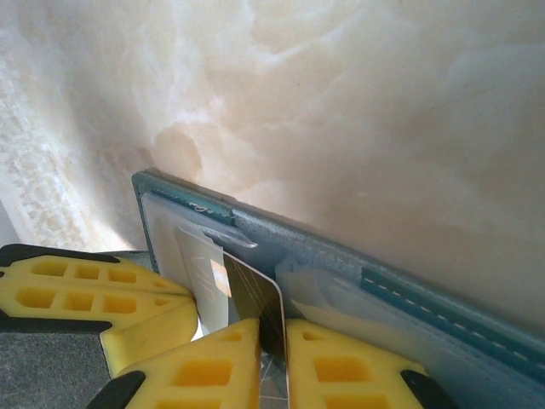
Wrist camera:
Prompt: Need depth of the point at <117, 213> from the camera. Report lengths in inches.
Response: 7in or so.

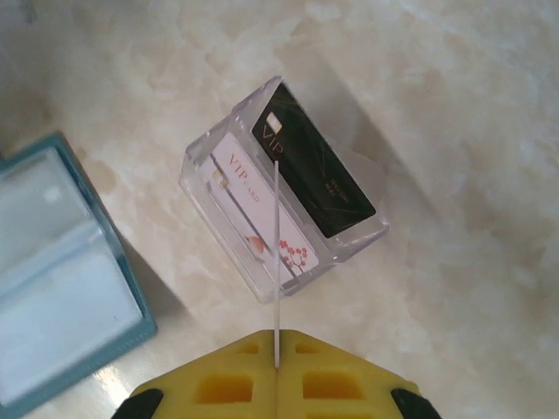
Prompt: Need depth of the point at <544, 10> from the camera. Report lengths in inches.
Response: 11in or so.

